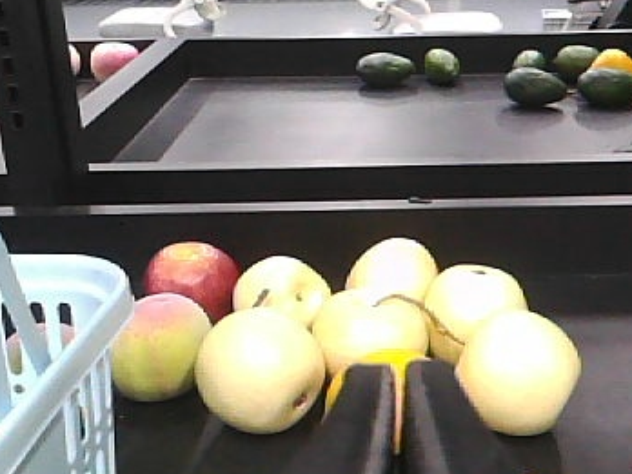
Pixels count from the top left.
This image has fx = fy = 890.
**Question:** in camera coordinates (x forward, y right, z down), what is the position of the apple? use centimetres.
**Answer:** 58.1, -8.6, 10.5

